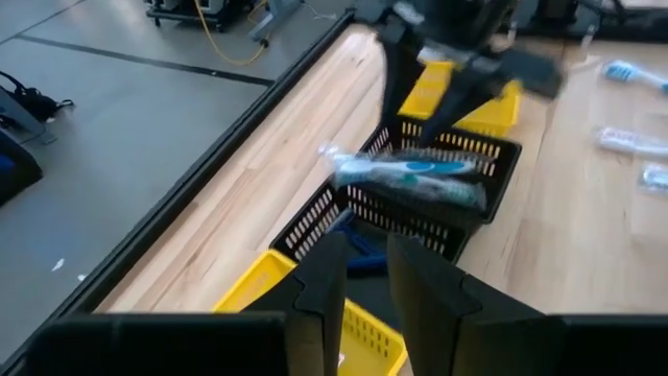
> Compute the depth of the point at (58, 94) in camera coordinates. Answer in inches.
The point at (58, 94) sits about 99.5 inches away.
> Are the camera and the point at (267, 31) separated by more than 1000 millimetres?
yes
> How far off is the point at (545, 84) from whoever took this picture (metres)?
0.229 metres or so.
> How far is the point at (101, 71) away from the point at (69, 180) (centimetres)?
~127.1 centimetres
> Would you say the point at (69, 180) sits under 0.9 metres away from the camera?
no
